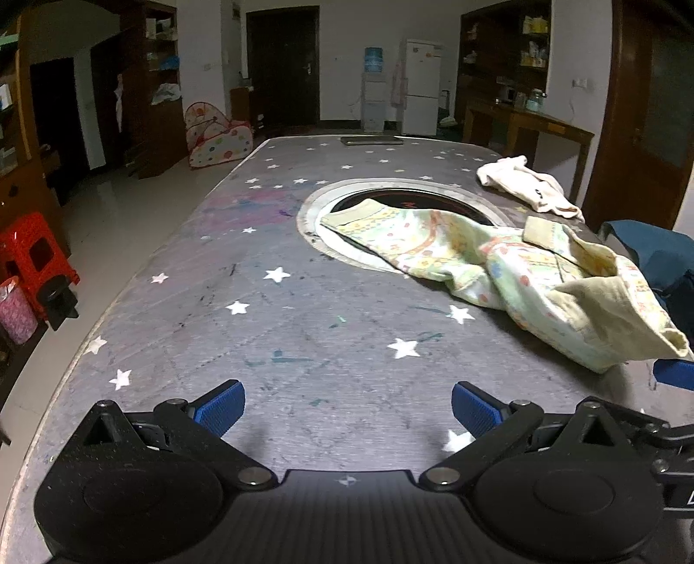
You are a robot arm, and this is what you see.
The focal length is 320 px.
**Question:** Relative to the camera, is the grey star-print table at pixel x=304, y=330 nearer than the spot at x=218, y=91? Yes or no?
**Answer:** Yes.

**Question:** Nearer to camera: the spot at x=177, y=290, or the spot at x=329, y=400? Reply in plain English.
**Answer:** Closer: the spot at x=329, y=400

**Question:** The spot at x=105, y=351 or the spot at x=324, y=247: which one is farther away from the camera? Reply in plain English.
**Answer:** The spot at x=324, y=247 is further away.

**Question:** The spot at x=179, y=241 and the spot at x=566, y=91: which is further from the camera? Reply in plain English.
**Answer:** The spot at x=566, y=91 sits farther back.

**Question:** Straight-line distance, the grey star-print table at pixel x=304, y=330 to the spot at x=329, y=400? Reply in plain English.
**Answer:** I'd say 7.1 centimeters.

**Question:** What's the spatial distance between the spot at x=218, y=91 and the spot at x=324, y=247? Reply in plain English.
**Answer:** roughly 400.1 centimeters

